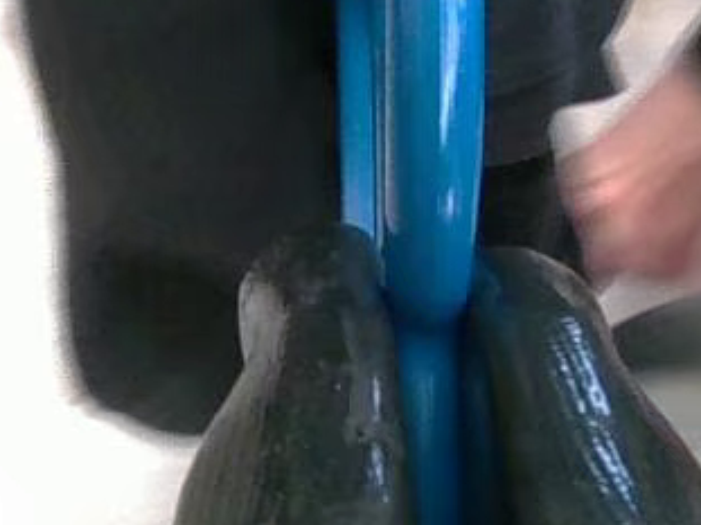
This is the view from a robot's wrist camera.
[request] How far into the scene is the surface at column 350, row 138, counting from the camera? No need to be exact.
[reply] 5 inches.
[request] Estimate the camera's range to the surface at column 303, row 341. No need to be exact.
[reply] 3 inches.
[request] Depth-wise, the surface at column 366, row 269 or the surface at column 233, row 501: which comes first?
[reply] The surface at column 233, row 501.
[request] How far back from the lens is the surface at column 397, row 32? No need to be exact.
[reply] 3 inches.
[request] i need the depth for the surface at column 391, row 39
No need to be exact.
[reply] 3 inches.
